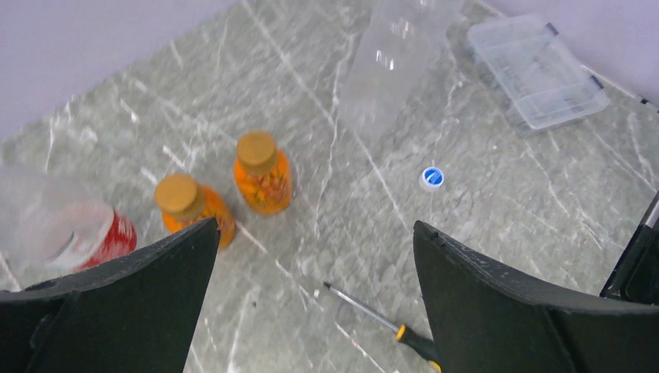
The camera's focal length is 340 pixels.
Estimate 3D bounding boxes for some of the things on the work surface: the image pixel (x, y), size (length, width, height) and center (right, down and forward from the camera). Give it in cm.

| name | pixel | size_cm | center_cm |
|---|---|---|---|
| orange bottle | [263, 177] | [5.7, 5.3, 11.8] | [-7.2, -0.3, 38.4] |

